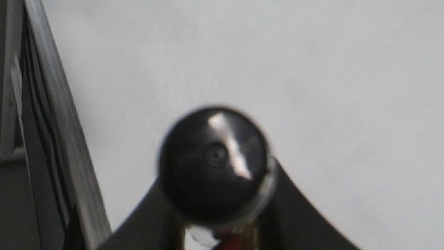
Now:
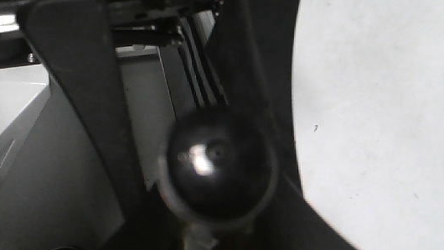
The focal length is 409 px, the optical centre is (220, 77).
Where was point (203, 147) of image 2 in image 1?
moved
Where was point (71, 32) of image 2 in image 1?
out of view
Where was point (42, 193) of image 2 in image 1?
out of view
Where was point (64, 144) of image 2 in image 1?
out of view
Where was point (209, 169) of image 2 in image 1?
moved
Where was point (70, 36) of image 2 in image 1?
out of view
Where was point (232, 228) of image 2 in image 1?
on the gripper
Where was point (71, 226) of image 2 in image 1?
out of view
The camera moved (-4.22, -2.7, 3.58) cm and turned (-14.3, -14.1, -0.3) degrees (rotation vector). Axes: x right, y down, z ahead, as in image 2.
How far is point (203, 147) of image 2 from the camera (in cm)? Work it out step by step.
Same point in image 1: it moved, so can't triangulate
Estimated depth ≈ 7.7 cm
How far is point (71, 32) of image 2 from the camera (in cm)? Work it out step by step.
Same point in image 1: out of view, so can't triangulate
Estimated depth ≈ 11.3 cm
